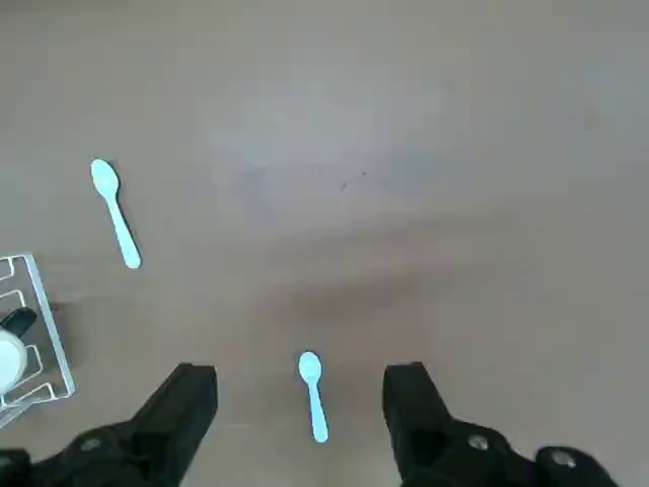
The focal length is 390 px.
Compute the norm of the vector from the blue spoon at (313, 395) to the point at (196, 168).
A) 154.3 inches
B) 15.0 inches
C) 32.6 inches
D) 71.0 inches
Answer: B) 15.0 inches
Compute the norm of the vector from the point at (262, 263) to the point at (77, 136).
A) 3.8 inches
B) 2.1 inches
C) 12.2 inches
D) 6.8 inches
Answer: C) 12.2 inches
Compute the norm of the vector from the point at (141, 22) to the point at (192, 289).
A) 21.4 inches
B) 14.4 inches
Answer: B) 14.4 inches
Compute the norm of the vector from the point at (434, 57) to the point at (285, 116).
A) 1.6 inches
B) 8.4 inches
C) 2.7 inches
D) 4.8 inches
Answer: B) 8.4 inches
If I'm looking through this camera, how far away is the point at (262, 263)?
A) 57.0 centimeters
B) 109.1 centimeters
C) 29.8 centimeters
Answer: A) 57.0 centimeters
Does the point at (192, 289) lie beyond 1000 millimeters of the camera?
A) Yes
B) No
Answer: B) No
